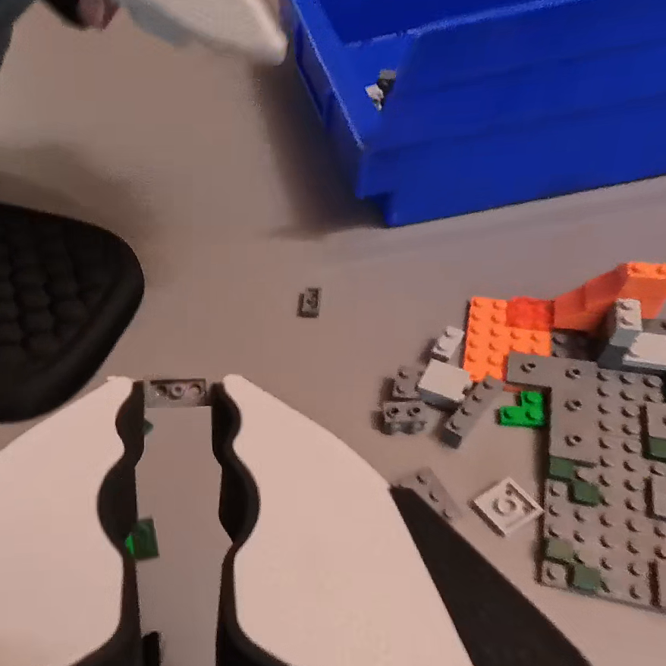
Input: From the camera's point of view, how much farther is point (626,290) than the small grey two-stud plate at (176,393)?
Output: Estimated 5.4 in.
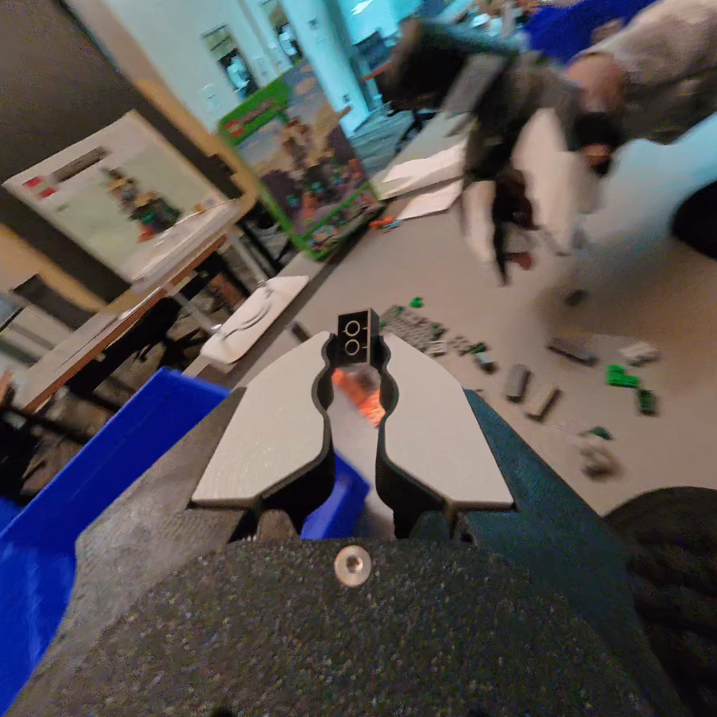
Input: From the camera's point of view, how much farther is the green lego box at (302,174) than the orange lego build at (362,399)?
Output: Estimated 9.6 in.
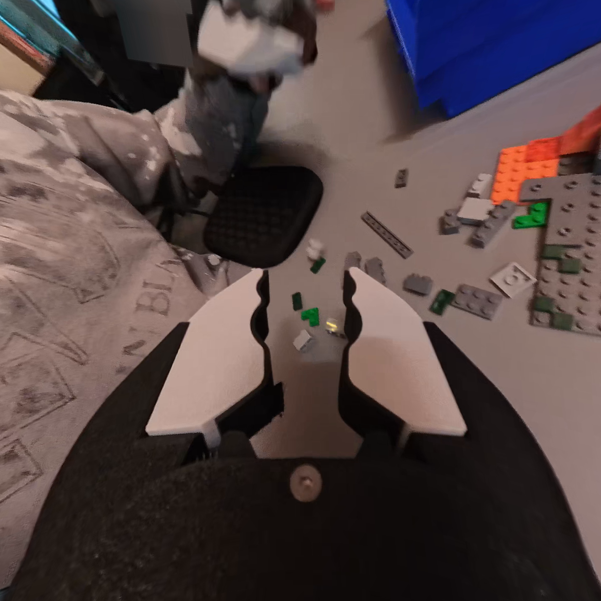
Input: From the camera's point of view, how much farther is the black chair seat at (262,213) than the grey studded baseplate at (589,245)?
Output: Estimated 6.4 in.
